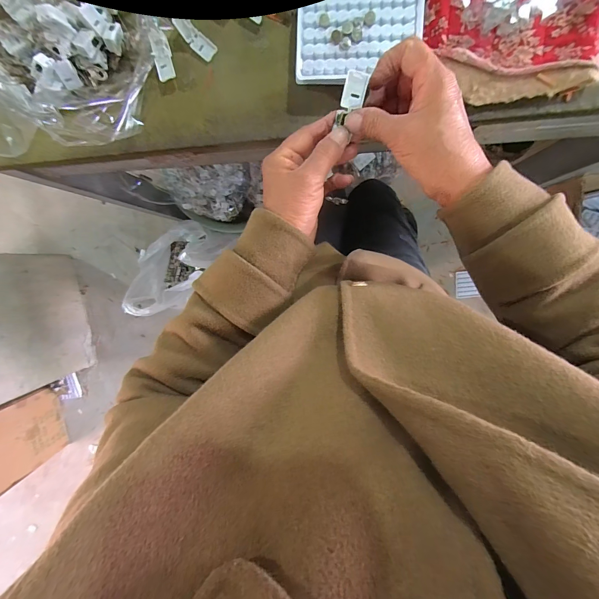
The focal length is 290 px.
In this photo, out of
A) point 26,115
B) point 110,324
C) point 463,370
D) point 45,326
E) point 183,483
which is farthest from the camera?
point 110,324

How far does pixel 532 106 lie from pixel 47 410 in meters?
1.580

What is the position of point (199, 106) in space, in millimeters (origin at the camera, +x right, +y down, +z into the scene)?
(-121, -234, 351)

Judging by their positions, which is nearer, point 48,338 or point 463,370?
point 463,370

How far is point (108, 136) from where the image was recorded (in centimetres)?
33.5

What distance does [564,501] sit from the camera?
0.308ft

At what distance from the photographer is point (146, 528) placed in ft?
0.436

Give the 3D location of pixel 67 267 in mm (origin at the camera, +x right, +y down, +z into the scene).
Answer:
(-851, -118, 1064)

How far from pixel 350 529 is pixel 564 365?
147 millimetres

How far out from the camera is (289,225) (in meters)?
0.255

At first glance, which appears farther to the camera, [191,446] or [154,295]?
[154,295]

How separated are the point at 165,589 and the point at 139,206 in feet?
2.675

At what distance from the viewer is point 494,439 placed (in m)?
0.111

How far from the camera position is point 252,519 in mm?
133

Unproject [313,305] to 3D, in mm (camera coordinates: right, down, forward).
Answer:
(12, 5, 249)

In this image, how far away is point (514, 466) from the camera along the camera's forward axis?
0.104 meters

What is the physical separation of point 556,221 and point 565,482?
0.197m

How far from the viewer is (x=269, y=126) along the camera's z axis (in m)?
0.351

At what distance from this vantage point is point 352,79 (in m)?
0.250

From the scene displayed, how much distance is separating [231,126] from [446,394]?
14.31 inches

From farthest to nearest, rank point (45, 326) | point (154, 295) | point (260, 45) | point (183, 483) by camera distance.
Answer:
1. point (45, 326)
2. point (154, 295)
3. point (260, 45)
4. point (183, 483)

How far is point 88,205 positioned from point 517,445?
1.233 m
